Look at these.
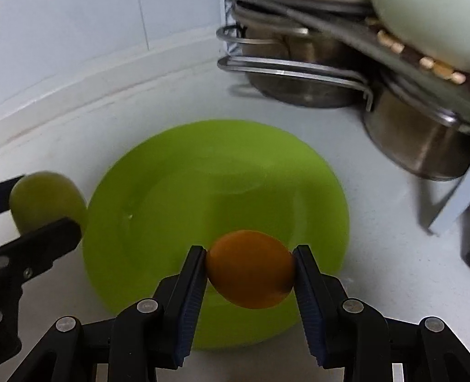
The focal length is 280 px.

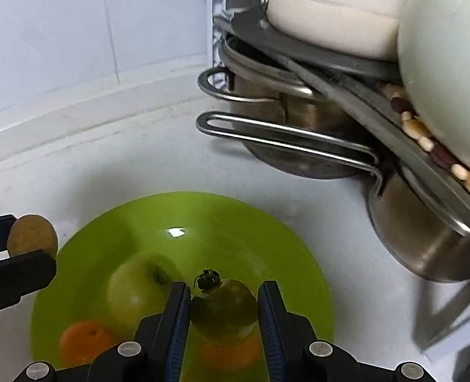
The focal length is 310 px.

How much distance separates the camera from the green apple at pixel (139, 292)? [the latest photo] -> roughly 6.9 inches
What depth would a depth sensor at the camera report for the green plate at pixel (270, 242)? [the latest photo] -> roughly 9.5 inches
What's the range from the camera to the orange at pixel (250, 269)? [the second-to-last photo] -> roughly 4.1 inches
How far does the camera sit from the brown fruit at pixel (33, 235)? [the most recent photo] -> roughly 4.7 inches
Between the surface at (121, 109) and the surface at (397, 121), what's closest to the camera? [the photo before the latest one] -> the surface at (397, 121)
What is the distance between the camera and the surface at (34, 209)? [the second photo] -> roughly 11.0 inches
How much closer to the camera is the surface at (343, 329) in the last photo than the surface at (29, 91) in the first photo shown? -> 4.7 inches
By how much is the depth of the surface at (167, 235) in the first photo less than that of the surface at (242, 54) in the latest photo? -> 1.4 inches
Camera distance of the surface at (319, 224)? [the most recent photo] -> roughly 10.9 inches
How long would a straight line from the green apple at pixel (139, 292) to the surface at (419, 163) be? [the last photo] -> roughly 7.1 inches
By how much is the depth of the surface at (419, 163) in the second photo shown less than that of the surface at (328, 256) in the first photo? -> 1.4 inches
